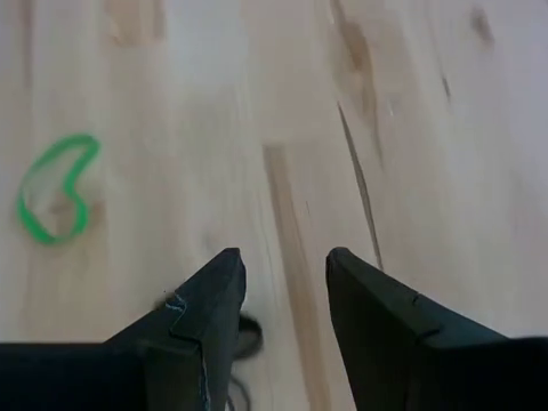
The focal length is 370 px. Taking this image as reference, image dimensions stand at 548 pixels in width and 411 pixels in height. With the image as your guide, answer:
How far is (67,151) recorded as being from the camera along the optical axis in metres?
0.20

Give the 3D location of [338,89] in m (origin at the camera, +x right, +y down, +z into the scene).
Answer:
(0.034, -0.062, 0.200)

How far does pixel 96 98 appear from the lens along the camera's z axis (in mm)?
210

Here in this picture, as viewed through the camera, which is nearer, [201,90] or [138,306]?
[138,306]

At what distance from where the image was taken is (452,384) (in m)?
0.05

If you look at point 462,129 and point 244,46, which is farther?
point 244,46

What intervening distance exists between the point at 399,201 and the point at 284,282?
0.221 ft

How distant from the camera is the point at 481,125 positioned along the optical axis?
0.19m

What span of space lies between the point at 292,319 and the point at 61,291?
11.8 cm

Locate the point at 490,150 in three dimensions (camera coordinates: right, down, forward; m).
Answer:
(0.105, -0.027, 0.185)

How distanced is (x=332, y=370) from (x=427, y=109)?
0.447ft

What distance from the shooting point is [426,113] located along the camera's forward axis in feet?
0.63

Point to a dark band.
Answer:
[248,339]

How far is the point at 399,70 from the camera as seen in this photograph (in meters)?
0.20

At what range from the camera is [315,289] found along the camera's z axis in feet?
0.57

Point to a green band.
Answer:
(57, 203)

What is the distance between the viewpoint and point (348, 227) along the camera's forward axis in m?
0.18

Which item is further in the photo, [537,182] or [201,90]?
[201,90]
